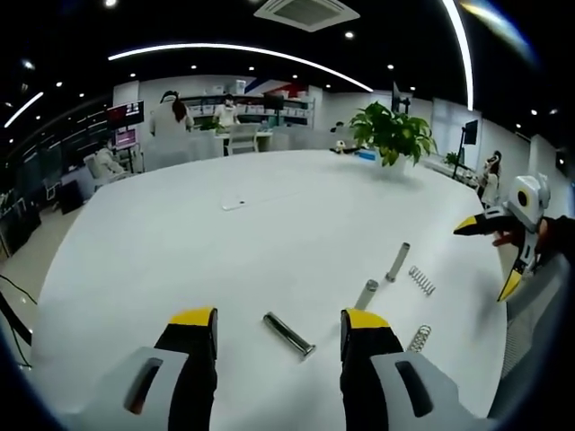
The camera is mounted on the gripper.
> In this picture, how far from the camera is the leafy plant located at (394, 136), in inches? Answer in JSON.
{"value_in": 23.5}
> How far away from the viewer does the point at (355, 306) sit, in inches? Answer in JSON.
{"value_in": 6.4}
> So how far away from us is the point at (207, 85) in this picture, in inches? Answer in JSON.
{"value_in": 159.9}
> Distance from camera to the point at (183, 175): does it exceed 10 inches? Answer in JSON.
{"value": true}
